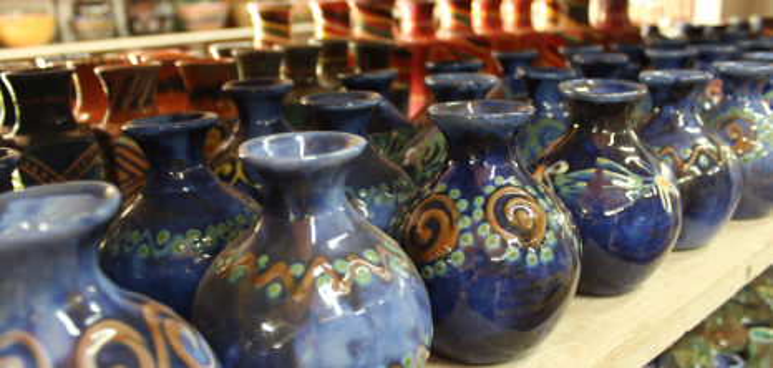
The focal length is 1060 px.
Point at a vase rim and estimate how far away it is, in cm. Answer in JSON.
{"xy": [602, 90], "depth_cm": 69.7}
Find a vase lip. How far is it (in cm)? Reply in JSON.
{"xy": [301, 150], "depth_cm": 54.6}
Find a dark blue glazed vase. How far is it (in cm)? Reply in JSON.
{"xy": [488, 237], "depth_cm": 58.2}
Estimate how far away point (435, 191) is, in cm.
60.8
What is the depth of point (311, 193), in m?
0.52
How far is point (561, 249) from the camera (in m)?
0.59
